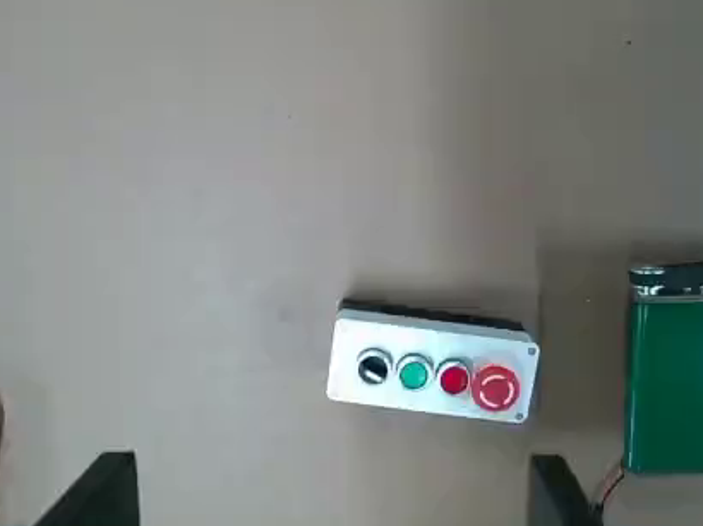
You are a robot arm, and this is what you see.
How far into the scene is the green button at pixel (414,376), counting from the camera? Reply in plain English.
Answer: The green button at pixel (414,376) lies at roughly 21 inches from the camera.
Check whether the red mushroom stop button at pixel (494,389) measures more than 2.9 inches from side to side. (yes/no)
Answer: No.
